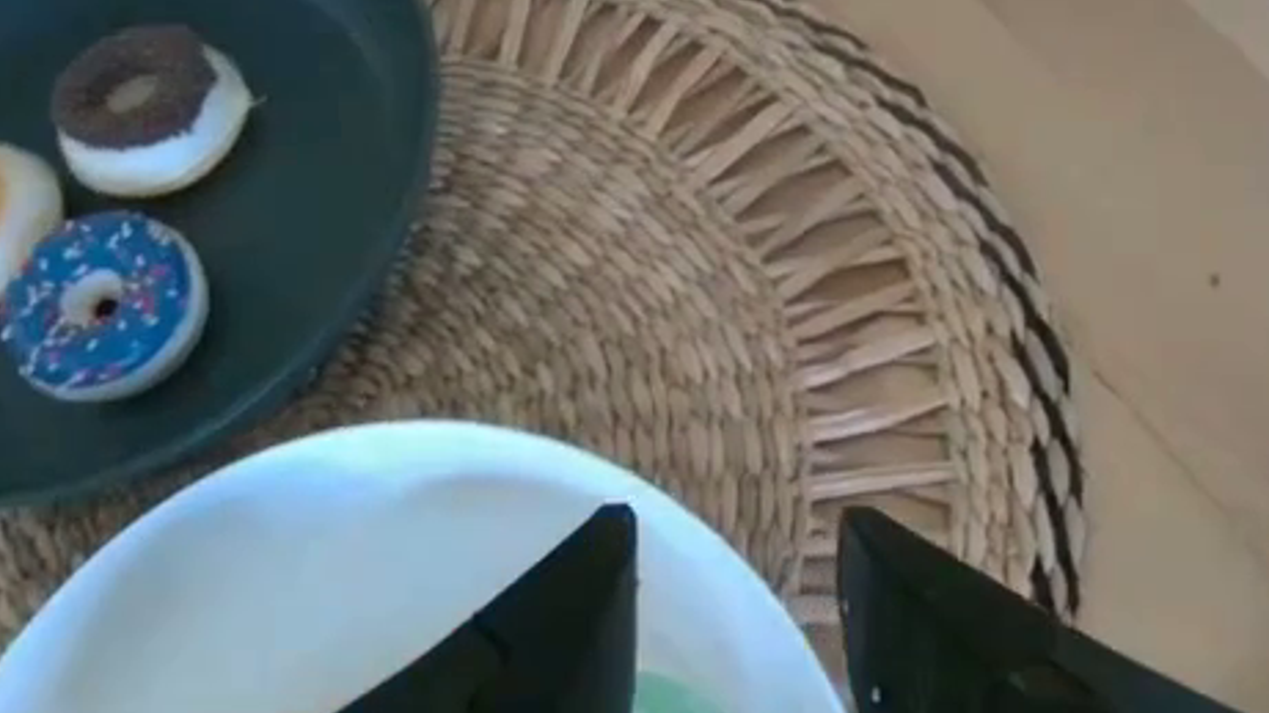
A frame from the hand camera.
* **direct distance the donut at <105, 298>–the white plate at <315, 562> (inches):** 3.5
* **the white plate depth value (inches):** 8.1
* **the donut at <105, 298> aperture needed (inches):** 1.9
